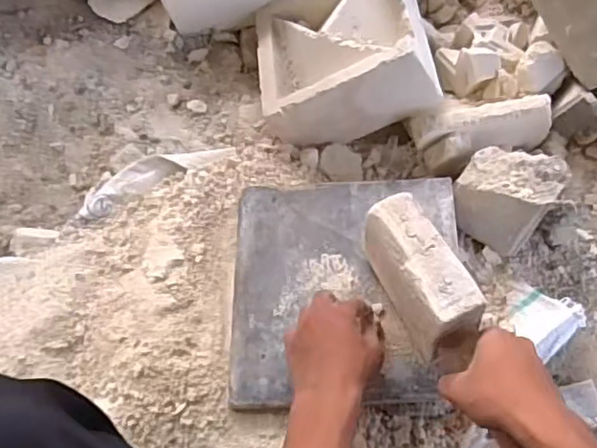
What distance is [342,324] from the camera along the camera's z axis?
0.57 m

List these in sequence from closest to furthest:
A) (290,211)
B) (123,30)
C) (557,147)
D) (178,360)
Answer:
1. (178,360)
2. (290,211)
3. (557,147)
4. (123,30)

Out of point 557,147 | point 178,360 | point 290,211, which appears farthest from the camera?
point 557,147

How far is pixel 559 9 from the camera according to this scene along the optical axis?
752 millimetres

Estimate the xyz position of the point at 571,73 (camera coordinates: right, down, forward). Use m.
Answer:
(0.356, -0.197, 0.784)

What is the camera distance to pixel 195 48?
2.939 feet

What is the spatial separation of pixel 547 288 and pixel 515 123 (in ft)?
0.67

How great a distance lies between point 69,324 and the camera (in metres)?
0.69

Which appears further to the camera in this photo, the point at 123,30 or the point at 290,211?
the point at 123,30

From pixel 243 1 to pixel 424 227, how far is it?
436mm

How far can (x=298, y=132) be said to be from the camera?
779mm

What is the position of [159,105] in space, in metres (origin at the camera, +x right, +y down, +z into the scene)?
(-0.180, -0.157, 0.852)

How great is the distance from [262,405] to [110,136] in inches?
16.07

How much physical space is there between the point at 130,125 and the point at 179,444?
16.24 inches

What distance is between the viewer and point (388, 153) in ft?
2.62

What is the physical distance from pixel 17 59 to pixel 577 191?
77.5 centimetres

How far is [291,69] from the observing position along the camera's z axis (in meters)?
0.82

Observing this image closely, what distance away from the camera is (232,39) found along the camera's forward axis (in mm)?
900

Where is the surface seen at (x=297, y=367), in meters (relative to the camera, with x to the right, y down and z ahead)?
(0.001, 0.125, 0.558)

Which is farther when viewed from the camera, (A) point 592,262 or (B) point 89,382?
(A) point 592,262

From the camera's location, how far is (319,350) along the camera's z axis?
545 millimetres

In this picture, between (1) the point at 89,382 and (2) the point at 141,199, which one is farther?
(2) the point at 141,199

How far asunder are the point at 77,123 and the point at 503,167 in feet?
1.80
